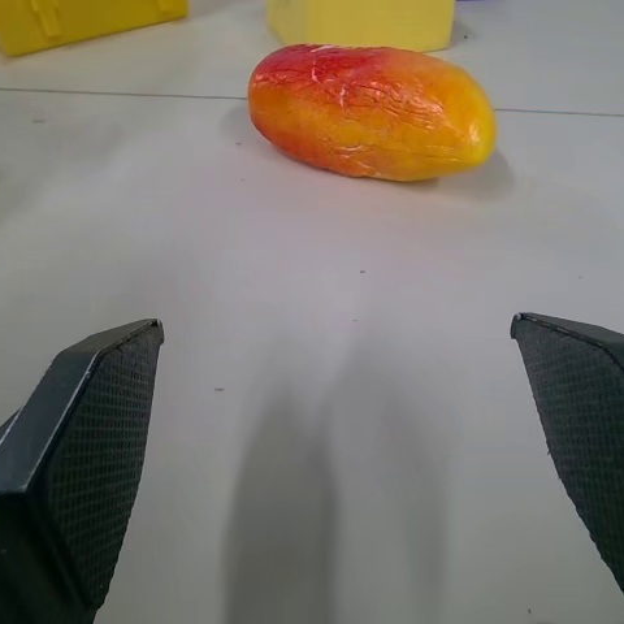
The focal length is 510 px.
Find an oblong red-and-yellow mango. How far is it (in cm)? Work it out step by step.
Position in the image: (389, 113)
Edges: (250, 107), (494, 119)
Size in the image = √((494 − 250)² + (119 − 107)²) = 244 px
Real size ≈ 10.3 cm
Distance from the camera = focal length × real size ÷ size in the image = 510 × 10.3 ÷ 244 = 21.5 cm
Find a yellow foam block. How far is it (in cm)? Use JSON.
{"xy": [25, 26], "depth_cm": 33.9}
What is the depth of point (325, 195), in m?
0.224
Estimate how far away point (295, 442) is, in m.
0.134
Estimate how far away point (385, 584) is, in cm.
10.9
